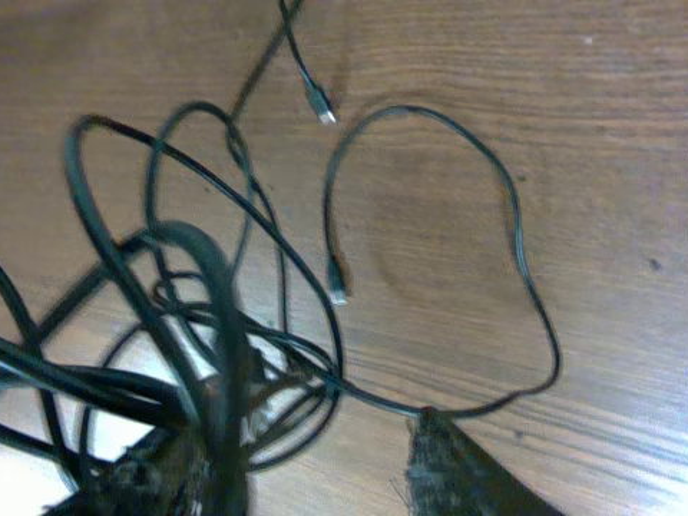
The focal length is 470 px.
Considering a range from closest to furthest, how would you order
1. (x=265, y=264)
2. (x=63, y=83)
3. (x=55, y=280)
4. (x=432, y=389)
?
1. (x=432, y=389)
2. (x=265, y=264)
3. (x=63, y=83)
4. (x=55, y=280)

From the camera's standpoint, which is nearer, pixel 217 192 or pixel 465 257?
pixel 465 257

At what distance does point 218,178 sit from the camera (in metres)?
0.326

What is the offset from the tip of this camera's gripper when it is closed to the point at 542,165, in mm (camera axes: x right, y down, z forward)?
(107, -82, 148)

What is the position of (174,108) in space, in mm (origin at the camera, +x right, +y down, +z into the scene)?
(-124, -109, 330)

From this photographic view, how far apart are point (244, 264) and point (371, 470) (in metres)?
0.168

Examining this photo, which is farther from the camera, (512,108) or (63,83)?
(63,83)

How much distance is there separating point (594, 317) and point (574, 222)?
0.050 meters

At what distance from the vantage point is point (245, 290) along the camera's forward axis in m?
0.335

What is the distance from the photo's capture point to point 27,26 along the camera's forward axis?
378 mm

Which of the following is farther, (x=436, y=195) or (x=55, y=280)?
(x=55, y=280)

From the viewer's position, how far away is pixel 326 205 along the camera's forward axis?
0.970 ft

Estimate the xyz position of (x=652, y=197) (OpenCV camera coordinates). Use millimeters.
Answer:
(144, -29, 227)

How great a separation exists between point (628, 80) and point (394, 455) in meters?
0.250

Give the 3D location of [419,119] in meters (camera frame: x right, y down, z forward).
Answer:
(0.042, -0.077, 0.262)

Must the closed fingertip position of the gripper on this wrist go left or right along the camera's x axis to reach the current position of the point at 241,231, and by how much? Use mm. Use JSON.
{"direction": "left", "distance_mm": 66}

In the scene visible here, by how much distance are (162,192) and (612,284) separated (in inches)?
11.87

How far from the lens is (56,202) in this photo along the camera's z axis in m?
0.406

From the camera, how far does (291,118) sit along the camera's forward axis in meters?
0.294

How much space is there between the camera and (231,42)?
11.84 inches

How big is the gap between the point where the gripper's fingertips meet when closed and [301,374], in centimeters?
23.2

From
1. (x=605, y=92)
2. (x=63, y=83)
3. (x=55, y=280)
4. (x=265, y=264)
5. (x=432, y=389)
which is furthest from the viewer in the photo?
(x=55, y=280)

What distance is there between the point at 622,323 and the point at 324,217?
173mm

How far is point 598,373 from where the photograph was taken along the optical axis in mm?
251

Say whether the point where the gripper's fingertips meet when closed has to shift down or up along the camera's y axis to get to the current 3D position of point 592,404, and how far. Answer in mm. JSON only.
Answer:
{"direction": "down", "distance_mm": 43}

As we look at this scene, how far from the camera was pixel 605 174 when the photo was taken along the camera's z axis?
0.762ft

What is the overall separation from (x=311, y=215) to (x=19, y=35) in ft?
1.061
